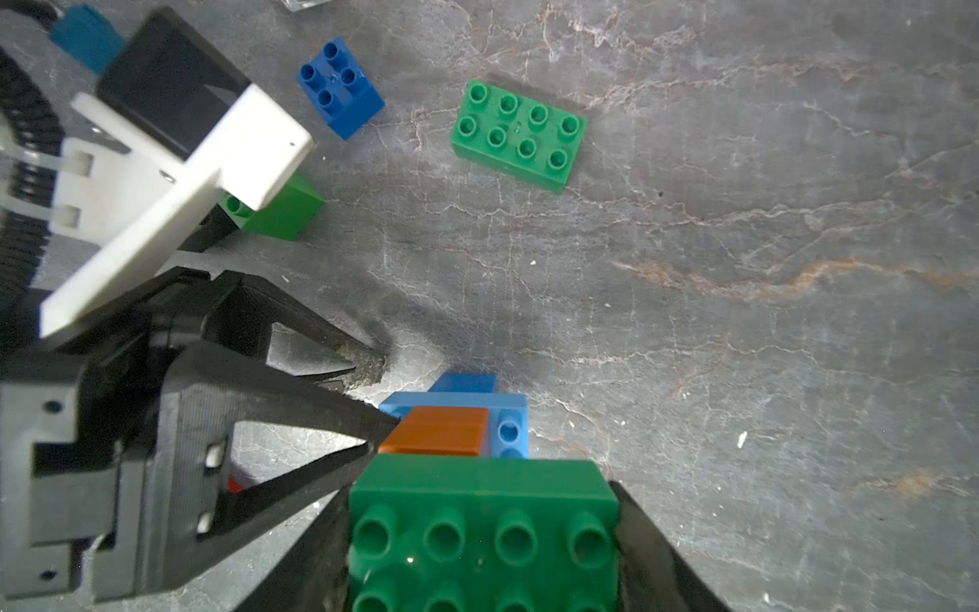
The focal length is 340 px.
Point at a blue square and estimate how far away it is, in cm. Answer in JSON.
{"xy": [340, 87], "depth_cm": 18.4}
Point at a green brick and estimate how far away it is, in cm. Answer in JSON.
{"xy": [281, 212], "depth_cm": 18.5}
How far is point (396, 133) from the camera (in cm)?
20.1
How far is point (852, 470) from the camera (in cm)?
18.1
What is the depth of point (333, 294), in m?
0.208
